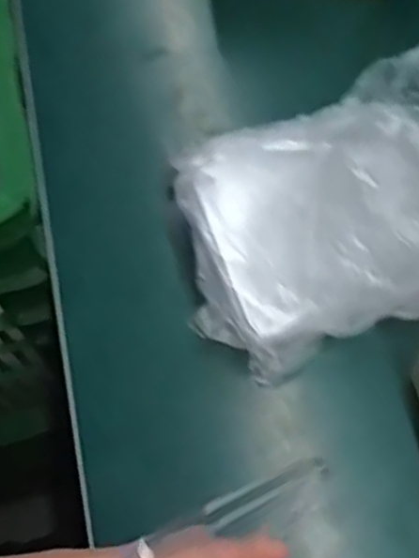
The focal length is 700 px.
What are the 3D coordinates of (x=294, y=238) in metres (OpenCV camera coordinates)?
(0.048, -0.023, 0.389)

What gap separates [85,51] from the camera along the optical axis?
0.480m

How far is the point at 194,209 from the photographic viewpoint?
1.287ft

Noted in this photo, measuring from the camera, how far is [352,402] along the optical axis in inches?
15.25

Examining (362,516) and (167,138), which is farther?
(167,138)

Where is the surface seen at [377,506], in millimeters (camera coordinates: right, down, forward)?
(88, 120, 368)

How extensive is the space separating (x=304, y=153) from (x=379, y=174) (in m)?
0.046

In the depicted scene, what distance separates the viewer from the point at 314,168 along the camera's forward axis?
40.0cm

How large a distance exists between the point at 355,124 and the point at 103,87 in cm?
18.1

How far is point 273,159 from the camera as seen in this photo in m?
0.400

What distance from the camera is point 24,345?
57.2cm

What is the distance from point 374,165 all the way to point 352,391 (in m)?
0.132

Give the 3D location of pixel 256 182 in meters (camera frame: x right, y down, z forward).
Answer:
(0.027, -0.055, 0.396)

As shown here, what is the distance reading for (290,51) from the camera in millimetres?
529

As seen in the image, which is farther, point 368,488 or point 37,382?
point 37,382

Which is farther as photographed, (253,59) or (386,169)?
(253,59)

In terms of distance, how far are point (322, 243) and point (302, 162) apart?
0.050 m

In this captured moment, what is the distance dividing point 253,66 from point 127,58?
9.9cm

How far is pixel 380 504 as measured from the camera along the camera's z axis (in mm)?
368

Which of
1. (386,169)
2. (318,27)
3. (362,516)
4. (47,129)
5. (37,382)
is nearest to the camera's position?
(362,516)

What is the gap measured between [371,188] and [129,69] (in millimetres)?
200

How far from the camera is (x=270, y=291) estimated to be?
0.379 metres

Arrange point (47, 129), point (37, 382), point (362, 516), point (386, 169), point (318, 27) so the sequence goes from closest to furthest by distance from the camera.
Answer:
point (362, 516) < point (386, 169) < point (47, 129) < point (318, 27) < point (37, 382)
